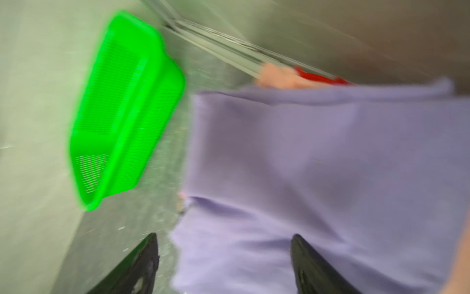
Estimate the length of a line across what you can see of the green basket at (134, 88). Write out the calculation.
Actual size ≈ 35.0 cm
Edge pixels: (87, 210), (156, 30)
Apparent size = √((156 - 87)² + (210 - 30)²) = 193 px
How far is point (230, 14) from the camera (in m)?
0.274
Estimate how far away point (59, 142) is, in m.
0.451
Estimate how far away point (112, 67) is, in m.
0.423
